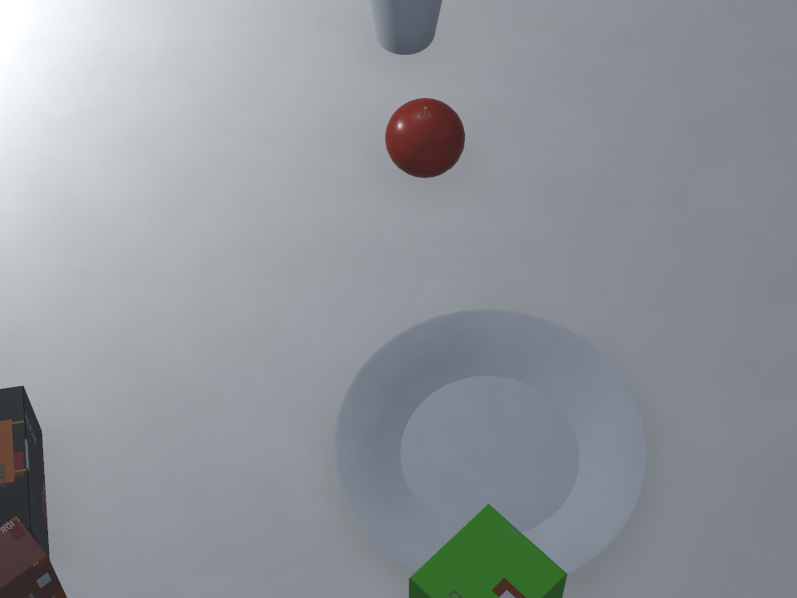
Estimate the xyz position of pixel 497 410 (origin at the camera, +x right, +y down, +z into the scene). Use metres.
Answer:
(0.081, 0.092, 1.352)

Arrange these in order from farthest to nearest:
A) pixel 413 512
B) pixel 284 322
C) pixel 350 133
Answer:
1. pixel 350 133
2. pixel 284 322
3. pixel 413 512

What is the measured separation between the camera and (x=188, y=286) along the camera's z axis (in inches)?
55.99

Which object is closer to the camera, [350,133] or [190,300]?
[190,300]

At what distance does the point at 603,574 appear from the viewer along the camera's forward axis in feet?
4.202

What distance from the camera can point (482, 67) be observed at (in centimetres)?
155.0

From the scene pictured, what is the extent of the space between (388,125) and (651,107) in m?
0.254

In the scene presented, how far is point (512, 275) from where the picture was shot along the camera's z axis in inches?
56.18

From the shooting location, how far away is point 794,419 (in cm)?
135.2

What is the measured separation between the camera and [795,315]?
1.405m

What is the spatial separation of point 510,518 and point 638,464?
11.0 cm

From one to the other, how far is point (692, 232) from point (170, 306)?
0.461m

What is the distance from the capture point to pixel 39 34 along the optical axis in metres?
1.573

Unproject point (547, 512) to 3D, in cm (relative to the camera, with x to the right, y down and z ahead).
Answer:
(11.8, 16.9, 130.4)

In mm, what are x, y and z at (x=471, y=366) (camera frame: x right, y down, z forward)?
(61, 56, 1371)

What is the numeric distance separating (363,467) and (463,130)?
32.8cm

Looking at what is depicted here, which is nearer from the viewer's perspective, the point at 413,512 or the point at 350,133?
the point at 413,512

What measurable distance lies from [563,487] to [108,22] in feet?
2.104

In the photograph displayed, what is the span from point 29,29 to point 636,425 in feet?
2.295

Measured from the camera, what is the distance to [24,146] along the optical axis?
4.929 ft

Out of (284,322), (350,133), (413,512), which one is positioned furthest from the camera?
(350,133)

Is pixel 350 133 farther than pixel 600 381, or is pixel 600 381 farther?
pixel 350 133

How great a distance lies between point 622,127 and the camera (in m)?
1.512
